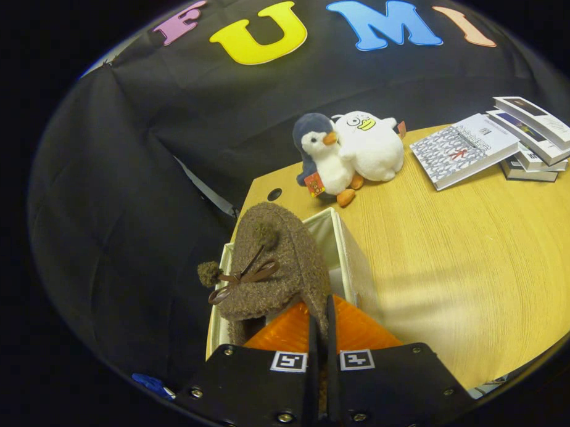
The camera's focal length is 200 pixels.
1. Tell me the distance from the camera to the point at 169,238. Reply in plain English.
The picture puts the point at 169,238 at a depth of 29.6 inches.
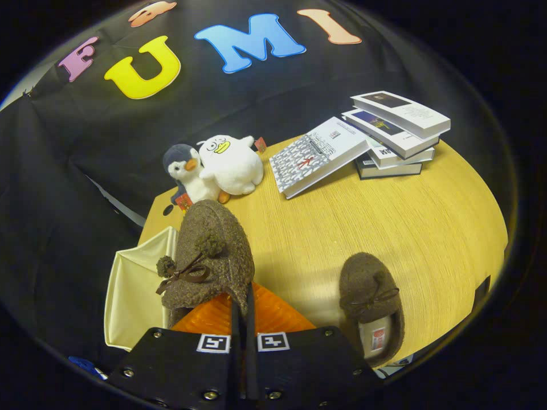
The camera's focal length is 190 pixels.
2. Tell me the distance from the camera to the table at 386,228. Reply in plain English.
The picture puts the table at 386,228 at a depth of 12.6 inches.
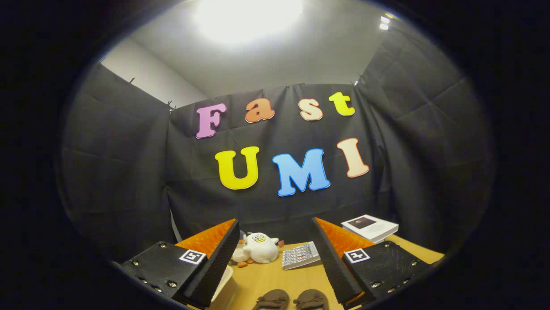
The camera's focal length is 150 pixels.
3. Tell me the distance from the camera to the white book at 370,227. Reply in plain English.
The picture puts the white book at 370,227 at a depth of 17.7 inches.
